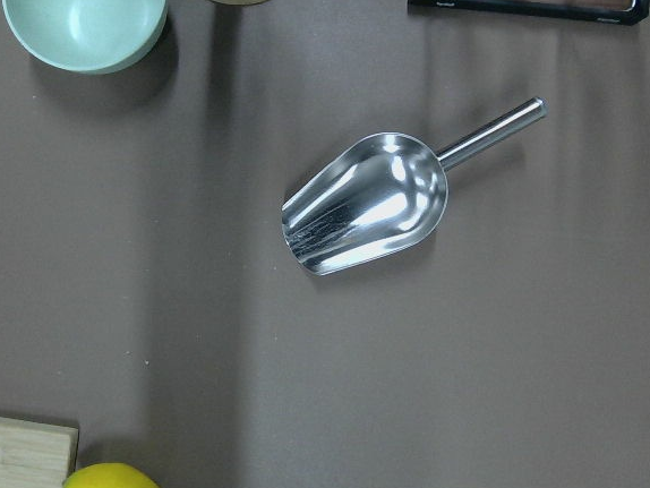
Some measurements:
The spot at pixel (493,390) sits 0.469 meters from the camera.
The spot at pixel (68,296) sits 0.469 meters from the camera.
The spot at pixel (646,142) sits 0.473 meters from the camera.
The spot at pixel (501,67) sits 0.474 meters from the camera.
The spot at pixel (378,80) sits 0.473 meters from the camera.
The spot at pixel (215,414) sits 0.468 meters from the camera.
